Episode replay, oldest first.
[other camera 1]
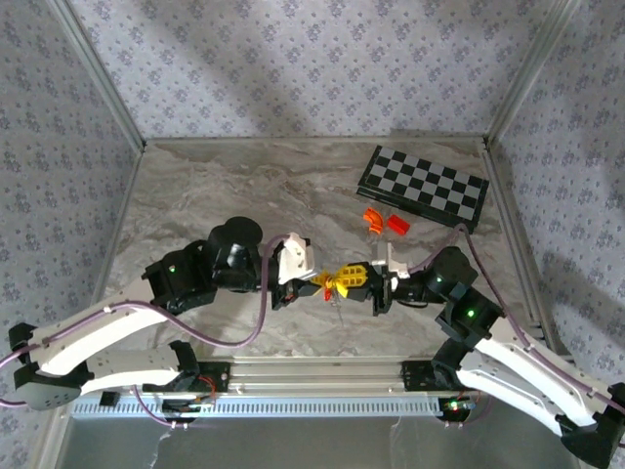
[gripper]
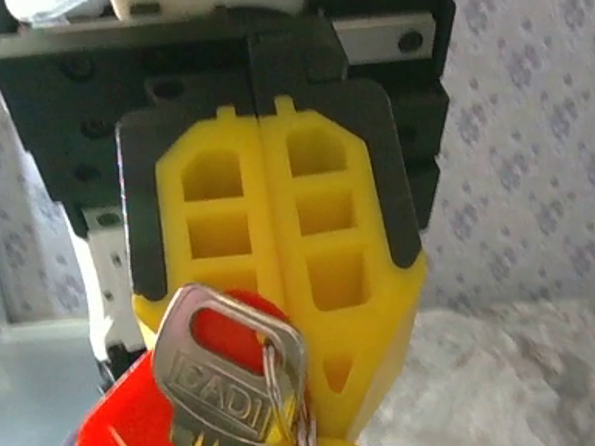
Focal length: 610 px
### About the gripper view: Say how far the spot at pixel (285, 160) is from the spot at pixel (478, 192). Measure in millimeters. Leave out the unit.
706

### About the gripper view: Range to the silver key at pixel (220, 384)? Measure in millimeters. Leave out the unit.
94

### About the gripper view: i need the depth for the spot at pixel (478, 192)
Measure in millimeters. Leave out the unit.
776

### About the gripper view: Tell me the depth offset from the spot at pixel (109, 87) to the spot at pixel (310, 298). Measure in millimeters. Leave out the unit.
-26

